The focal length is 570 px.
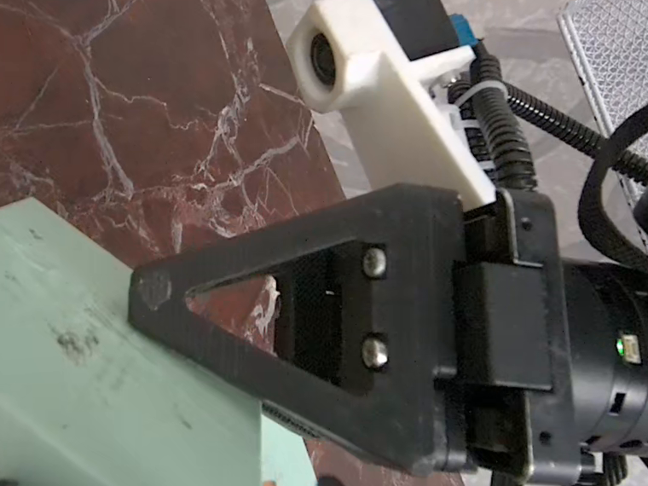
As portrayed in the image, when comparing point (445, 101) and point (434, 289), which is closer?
point (434, 289)

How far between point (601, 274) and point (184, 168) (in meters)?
0.21

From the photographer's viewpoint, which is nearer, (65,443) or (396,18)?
(65,443)

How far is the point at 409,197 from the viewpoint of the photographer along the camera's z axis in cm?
16.3

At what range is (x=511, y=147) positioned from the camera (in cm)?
20.4

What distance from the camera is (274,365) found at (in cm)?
15.2

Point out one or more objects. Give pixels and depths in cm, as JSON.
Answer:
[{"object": "box", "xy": [25, 382], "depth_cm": 9.5}]

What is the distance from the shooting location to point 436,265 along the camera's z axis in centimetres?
16.2

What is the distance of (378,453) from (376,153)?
0.10 metres

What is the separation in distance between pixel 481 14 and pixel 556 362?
42.8 centimetres

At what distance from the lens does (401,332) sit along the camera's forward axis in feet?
0.52

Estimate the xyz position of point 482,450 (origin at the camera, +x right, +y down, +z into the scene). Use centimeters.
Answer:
(3.6, 4.8, 16.6)

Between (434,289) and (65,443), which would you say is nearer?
(65,443)

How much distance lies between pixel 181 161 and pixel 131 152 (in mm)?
43

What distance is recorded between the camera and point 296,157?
0.48m

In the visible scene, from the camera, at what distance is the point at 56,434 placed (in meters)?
0.09

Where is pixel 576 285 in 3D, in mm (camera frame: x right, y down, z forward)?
(68, 10, 194)

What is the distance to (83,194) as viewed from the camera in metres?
0.25
